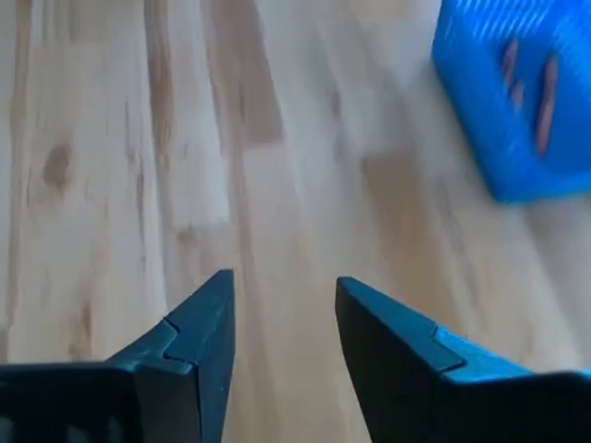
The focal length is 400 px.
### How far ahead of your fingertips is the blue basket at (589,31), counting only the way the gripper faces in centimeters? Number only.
20

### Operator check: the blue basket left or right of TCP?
right

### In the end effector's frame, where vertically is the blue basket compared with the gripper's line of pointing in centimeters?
up by 8

